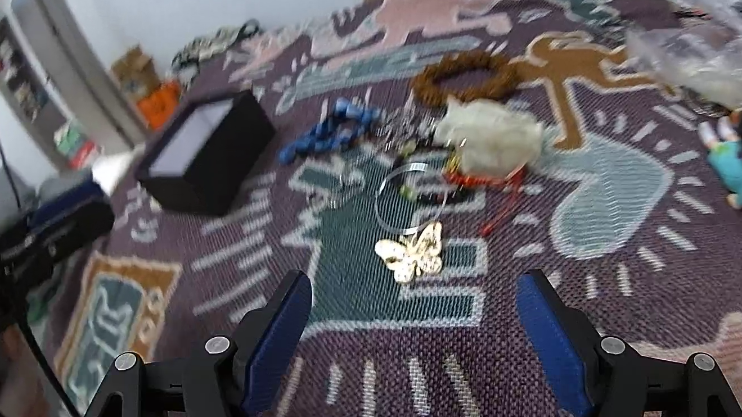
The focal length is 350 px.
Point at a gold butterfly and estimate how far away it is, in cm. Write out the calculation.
Pixel: (408, 257)
Edge pixels: (385, 264), (442, 245)
Apparent span = sqrt((442 - 385)^2 + (264 - 245)^2) = 60 px
True span: about 3.6 cm
Distance from the camera = focal length * true span / apparent span = 350 * 3.6 / 60 = 21.0 cm
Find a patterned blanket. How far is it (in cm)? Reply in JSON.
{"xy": [414, 412], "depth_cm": 14.7}
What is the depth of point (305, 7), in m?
1.637
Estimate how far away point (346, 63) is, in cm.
39.9
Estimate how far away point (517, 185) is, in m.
0.223
